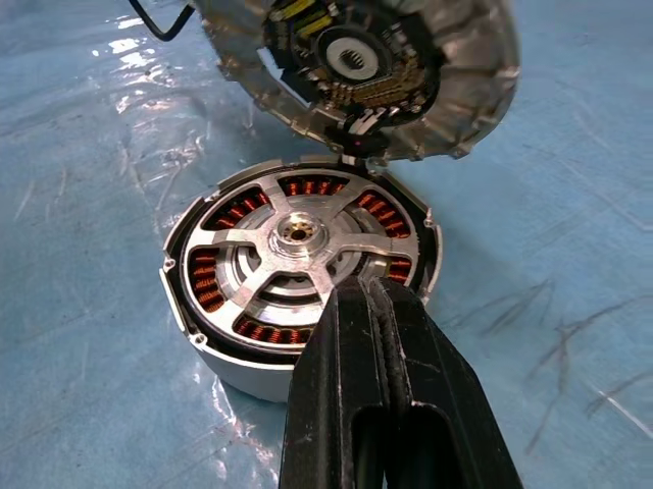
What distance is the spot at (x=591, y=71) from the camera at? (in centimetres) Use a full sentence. The z-distance from the camera to the spot at (x=591, y=71) is 26 centimetres.
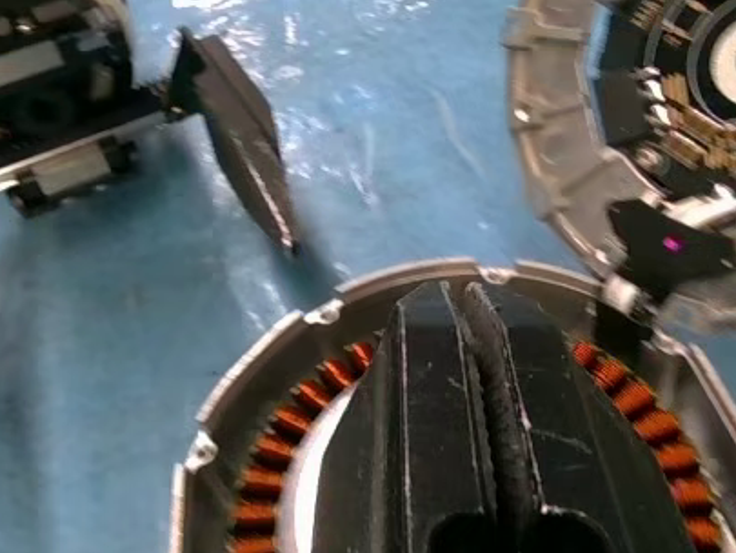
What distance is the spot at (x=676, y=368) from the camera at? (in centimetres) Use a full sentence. The z-distance from the camera to the spot at (x=676, y=368) is 13 centimetres.
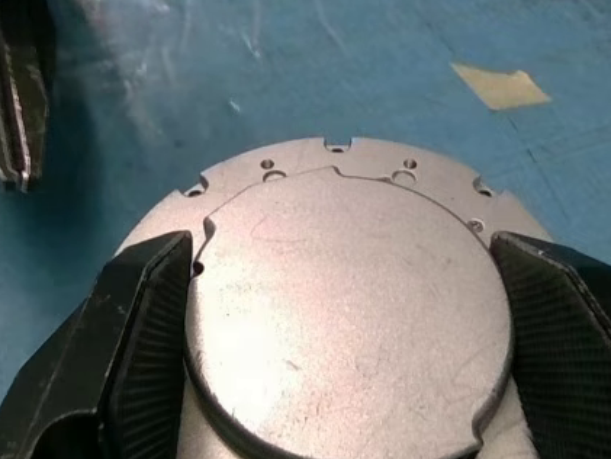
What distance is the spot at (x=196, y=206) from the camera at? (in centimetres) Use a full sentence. The z-distance from the camera to the spot at (x=196, y=206) is 11 centimetres.
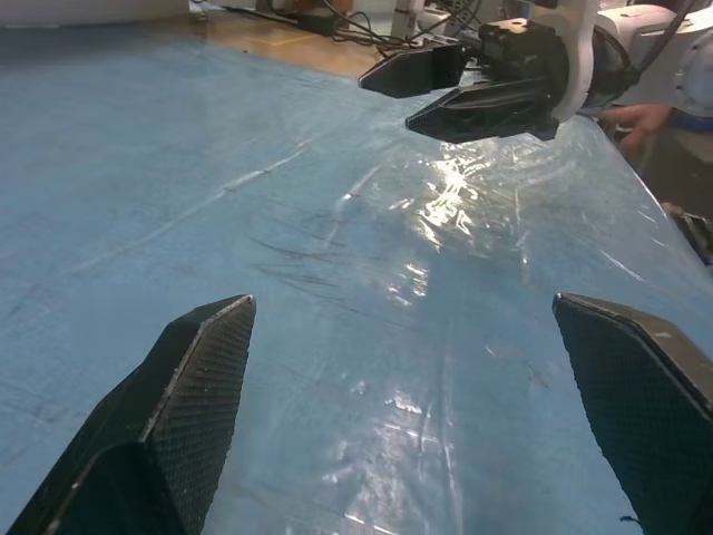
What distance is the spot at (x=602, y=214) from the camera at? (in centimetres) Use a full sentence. The z-distance from the camera to the spot at (x=602, y=214) is 32 centimetres.
